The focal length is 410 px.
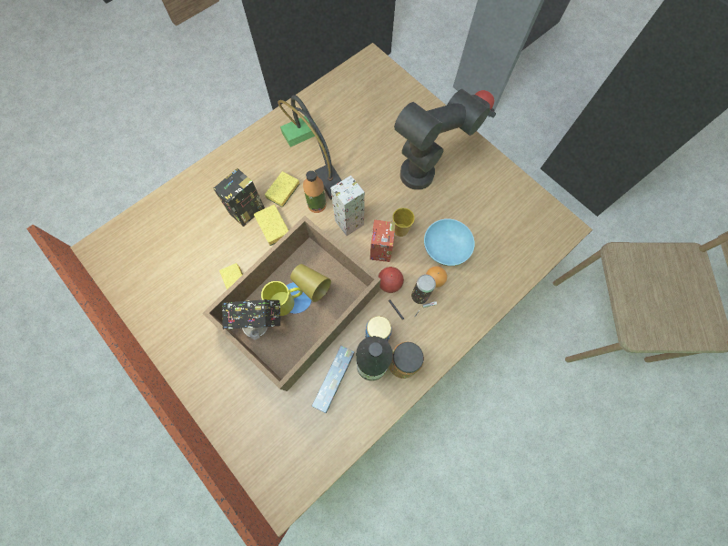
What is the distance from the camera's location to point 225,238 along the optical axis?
4.319ft

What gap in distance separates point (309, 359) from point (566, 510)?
140.8 cm

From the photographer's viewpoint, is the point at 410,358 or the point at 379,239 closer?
the point at 410,358

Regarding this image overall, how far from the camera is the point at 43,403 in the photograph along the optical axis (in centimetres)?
184.4

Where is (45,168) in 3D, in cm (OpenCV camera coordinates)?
(-175.7, -57.4, 224.4)

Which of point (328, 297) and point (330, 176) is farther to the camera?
point (330, 176)

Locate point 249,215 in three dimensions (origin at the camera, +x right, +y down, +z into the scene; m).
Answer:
(-0.368, -0.186, 1.312)

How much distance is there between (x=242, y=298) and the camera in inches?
48.28

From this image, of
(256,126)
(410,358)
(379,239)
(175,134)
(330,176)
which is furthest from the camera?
(175,134)

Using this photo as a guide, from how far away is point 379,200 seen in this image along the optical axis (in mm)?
1368

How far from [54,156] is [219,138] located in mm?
914

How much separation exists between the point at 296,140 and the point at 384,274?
58.9 centimetres

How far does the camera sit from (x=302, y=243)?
1308mm

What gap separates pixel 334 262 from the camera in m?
1.29

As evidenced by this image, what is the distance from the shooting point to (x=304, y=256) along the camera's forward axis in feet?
4.25

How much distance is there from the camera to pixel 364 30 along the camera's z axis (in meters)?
2.22

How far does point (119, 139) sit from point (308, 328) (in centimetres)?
187.9
